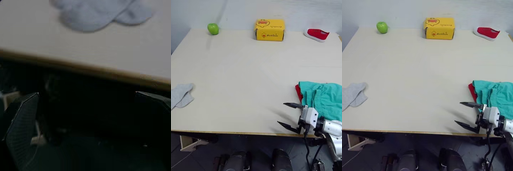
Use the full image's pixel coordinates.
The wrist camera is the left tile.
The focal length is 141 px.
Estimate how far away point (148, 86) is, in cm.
18.7
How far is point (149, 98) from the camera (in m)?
0.083
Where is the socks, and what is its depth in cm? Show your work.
Pixel: (100, 12)
Endpoints: (59, 16), (151, 16)
Apparent span = 151 - 59 = 92 px
True span ≈ 16.9 cm
Depth = focal length · true span / apparent span = 141 · 16.9 / 92 = 25.9 cm
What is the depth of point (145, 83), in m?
0.185
